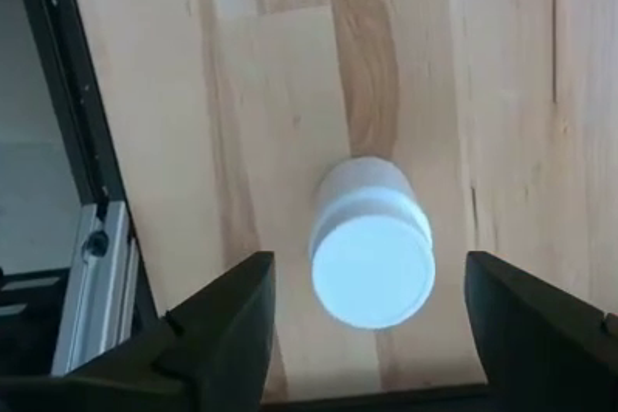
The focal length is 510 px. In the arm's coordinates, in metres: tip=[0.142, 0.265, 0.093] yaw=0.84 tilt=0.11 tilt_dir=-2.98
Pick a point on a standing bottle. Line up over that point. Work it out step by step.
Standing bottle: pixel (364, 183)
Spot straight below the gripper: (381, 230)
Error right in the picture ~ -0.005 m
Error up in the picture ~ 0.005 m
Picture right, in the arm's axes = (cos(yaw), sin(yaw)) = (cos(0.84), sin(0.84)) = (0.667, 0.745)
Picture up, in the arm's axes = (-sin(yaw), cos(yaw)) = (-0.745, 0.667)
Move = error right * picture right + error up * picture up = -0.005 * (0.667, 0.745) + 0.005 * (-0.745, 0.667) = (-0.007, 0.000) m
Target = tip + move = (0.142, 0.265) + (-0.007, 0.000) = (0.135, 0.265) m
Distance to move = sqrt((-0.007)**2 + 0.000**2) = 0.007 m
Lined up before moving (within 0.02 m)? 0.007 < 0.02, so yes
